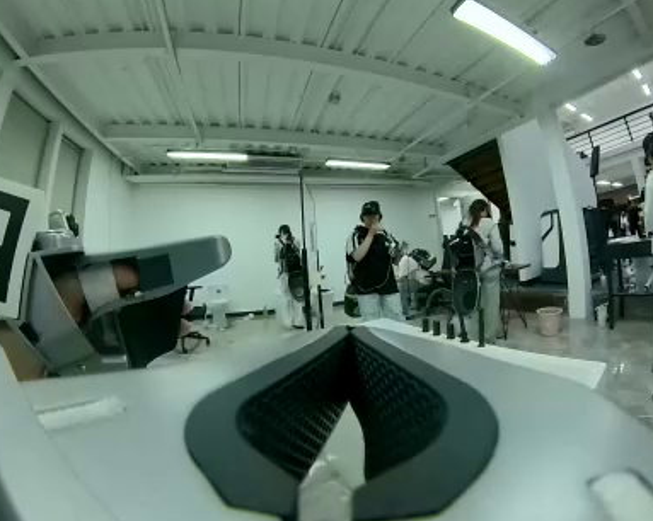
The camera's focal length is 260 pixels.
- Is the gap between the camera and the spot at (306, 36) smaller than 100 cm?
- no
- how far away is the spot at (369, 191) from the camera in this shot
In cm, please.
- approx. 504.7 cm
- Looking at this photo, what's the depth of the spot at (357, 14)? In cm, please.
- approx. 135.8 cm
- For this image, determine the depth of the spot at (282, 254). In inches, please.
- approx. 147.3 in
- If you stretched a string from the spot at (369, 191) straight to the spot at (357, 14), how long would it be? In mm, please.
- approx. 3773 mm
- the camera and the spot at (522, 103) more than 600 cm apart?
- no
